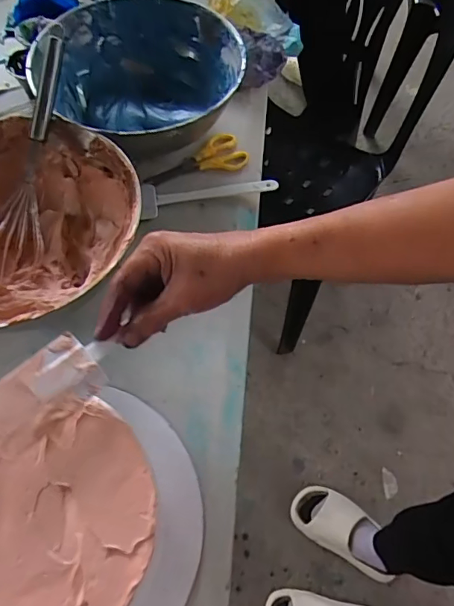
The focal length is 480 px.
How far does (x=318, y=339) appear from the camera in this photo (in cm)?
128.4

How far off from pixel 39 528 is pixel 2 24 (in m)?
0.718

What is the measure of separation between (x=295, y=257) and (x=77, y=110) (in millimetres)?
408

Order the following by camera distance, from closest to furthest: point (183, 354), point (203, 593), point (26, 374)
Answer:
1. point (26, 374)
2. point (203, 593)
3. point (183, 354)

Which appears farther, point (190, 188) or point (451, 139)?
point (451, 139)

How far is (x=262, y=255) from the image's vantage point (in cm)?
35.1

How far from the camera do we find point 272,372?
1259 mm

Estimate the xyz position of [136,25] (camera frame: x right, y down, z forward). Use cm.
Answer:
(-11.8, -35.8, 62.1)

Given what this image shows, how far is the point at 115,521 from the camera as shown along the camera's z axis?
1.075ft

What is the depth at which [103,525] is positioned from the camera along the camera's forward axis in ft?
1.074

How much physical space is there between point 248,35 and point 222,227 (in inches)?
12.02

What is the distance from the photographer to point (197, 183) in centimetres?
58.1

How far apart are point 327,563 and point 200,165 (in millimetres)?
907

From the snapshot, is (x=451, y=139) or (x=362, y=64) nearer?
(x=362, y=64)

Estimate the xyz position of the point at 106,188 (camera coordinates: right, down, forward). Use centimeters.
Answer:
(-12.8, -12.2, 51.2)

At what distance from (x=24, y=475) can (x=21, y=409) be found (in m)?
0.052

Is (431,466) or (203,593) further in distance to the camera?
(431,466)

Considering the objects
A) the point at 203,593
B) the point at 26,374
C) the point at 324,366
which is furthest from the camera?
the point at 324,366

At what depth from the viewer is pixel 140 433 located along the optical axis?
0.435 meters

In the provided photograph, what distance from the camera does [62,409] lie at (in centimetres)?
33.4

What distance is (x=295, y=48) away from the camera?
27.96 inches

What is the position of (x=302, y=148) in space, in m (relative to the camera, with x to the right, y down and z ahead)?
(0.174, -0.356, 1.114)

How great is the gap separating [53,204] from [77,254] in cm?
6.7
